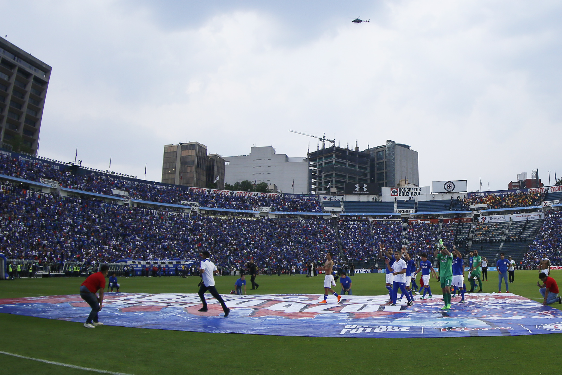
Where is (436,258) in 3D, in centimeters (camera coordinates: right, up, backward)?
(713, -325, -1838)

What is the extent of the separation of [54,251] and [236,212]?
98.5 feet

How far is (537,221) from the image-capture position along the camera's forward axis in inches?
2461

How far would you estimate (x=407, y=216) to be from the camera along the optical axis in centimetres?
7445

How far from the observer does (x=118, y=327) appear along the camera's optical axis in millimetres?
11009

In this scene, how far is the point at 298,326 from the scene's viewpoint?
36.2ft

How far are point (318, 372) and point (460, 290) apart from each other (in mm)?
11974

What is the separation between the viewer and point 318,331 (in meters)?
10.2

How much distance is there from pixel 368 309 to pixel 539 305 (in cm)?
602

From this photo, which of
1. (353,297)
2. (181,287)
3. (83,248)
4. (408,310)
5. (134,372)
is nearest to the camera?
(134,372)

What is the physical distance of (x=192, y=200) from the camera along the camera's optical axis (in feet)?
217

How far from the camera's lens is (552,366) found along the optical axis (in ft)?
20.2

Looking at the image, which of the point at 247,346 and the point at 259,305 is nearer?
the point at 247,346

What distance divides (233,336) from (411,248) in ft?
190

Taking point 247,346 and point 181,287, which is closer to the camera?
point 247,346

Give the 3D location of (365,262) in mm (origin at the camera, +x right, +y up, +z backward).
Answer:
(12704, -11286, -60907)

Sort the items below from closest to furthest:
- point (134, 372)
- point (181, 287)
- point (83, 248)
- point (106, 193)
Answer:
point (134, 372), point (181, 287), point (83, 248), point (106, 193)

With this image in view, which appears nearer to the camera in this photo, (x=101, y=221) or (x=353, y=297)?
(x=353, y=297)

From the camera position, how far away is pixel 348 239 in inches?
2619

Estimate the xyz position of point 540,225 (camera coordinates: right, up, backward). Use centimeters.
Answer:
(4024, -596, -6115)

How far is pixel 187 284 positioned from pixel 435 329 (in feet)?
72.8

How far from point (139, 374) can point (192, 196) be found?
6150 cm

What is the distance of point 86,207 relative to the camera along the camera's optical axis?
52.6 metres
